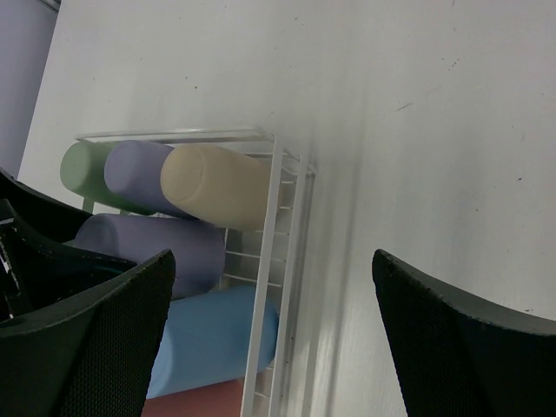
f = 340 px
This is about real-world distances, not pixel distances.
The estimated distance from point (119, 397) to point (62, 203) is 22.9cm.
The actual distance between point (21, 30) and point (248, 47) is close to 61.3cm.
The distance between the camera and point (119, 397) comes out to 9.6cm.
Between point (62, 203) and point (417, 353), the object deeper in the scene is point (62, 203).
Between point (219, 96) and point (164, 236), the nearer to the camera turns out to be point (164, 236).
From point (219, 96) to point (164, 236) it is 25.0cm.
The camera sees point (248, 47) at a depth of 46.7cm.
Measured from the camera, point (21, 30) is 74.0cm away.
